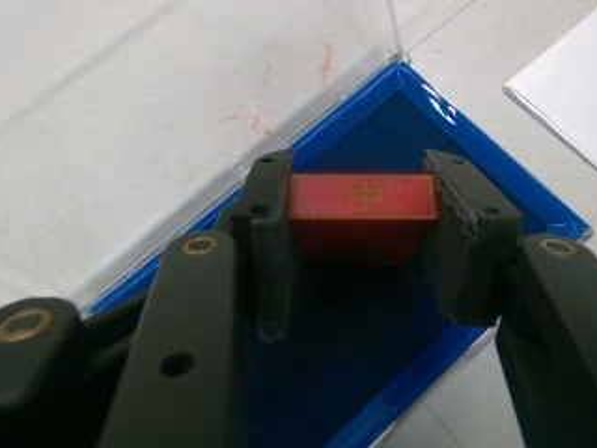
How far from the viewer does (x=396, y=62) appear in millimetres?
136

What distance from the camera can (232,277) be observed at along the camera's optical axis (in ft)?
0.227

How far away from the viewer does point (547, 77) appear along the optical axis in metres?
0.145

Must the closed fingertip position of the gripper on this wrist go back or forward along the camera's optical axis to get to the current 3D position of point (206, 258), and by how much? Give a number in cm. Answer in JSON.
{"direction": "back", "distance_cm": 3.3}

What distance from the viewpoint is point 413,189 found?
0.319ft

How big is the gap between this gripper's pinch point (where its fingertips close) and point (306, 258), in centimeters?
2.3

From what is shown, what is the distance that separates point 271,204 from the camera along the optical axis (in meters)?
0.085

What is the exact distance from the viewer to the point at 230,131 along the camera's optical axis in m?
0.157

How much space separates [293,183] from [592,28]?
0.143m

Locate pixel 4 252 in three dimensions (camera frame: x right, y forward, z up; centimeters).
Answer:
(-10.6, 15.4, -1.0)

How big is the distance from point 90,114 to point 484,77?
0.154 metres

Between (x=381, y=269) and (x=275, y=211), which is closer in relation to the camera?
(x=275, y=211)

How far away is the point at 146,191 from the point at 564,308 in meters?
0.138

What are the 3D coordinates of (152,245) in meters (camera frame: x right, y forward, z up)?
(-0.051, 0.148, -0.008)

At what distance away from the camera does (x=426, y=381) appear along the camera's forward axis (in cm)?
10.9

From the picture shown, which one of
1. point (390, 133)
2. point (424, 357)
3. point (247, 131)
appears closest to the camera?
point (424, 357)

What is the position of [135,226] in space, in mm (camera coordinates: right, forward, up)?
(-58, 150, -1)

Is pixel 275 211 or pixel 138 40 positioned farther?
pixel 138 40

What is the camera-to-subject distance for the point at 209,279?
0.069 metres

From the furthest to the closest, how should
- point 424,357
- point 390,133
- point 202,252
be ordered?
1. point 390,133
2. point 424,357
3. point 202,252

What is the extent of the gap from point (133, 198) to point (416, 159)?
103 mm

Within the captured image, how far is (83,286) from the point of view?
0.147m

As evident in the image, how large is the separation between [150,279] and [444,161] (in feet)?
0.302

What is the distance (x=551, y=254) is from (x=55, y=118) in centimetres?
17.9

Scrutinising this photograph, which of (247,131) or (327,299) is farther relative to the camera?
(247,131)

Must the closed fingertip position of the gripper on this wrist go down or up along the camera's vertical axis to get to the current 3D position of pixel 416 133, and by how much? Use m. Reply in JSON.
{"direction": "up", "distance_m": 0.025}

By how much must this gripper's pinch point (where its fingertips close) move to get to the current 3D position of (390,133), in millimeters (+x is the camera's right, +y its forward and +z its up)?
(17, 26, 25)
